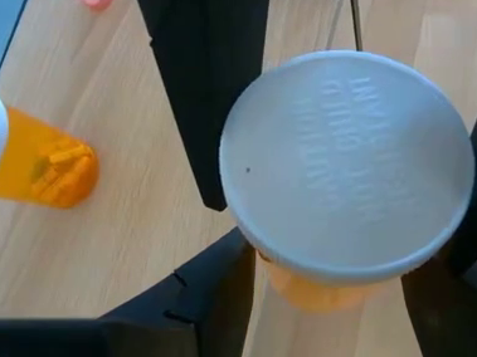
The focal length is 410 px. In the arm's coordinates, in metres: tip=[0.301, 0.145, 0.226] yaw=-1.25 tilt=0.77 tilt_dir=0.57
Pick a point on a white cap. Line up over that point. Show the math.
White cap: at (347, 166)
Going straight down, the gripper lands at: (331, 247)
Gap right in the picture ≈ 0.009 m
Gap up in the picture ≈ 0.005 m
Picture right, in the arm's axes = (cos(yaw), sin(yaw)) = (cos(-1.25), sin(-1.25)) = (0.315, -0.949)
Picture up, in the arm's axes = (-sin(yaw), cos(yaw)) = (0.949, 0.315)
Move = gap right · picture right + gap up · picture up = 0.009 · (0.315, -0.949) + 0.005 · (0.949, 0.315) = (0.008, -0.007) m
Goal = tip + move = (0.301, 0.145) + (0.008, -0.007) = (0.309, 0.138) m
Length of the move = √(0.008² + (-0.007)²) = 0.011 m
Lined up already (within 0.02 m)? 0.011 < 0.02, so yes
